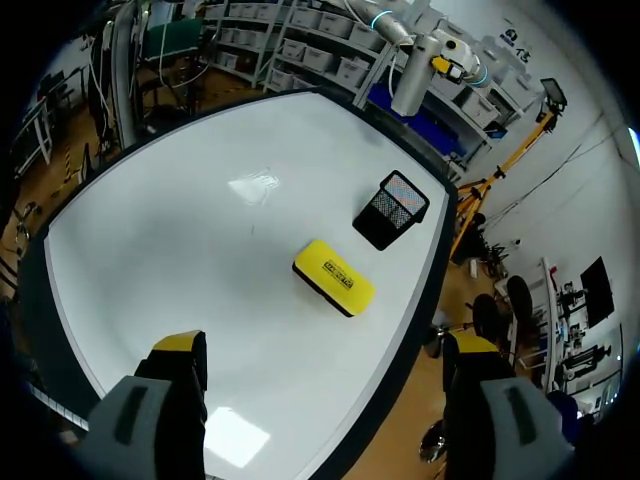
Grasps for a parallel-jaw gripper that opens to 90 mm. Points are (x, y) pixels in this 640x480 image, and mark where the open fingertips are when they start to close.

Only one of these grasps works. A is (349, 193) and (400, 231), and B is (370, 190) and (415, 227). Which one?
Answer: B

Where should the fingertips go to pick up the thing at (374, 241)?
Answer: [[375, 185], [417, 224]]

